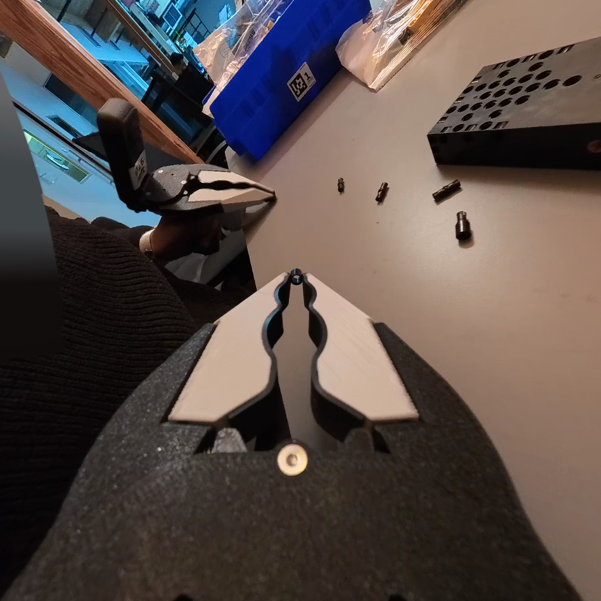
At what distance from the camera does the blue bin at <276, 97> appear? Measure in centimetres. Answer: Approximately 39.5 centimetres.
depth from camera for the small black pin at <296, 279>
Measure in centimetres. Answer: Looks like 14.4 centimetres.
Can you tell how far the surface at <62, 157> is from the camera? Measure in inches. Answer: That's 146.2 inches.
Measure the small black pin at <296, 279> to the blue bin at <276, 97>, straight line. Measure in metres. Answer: Around 0.396 metres, point to point.
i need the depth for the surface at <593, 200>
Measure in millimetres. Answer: I'd say 115 millimetres.
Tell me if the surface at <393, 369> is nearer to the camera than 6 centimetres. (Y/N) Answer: N
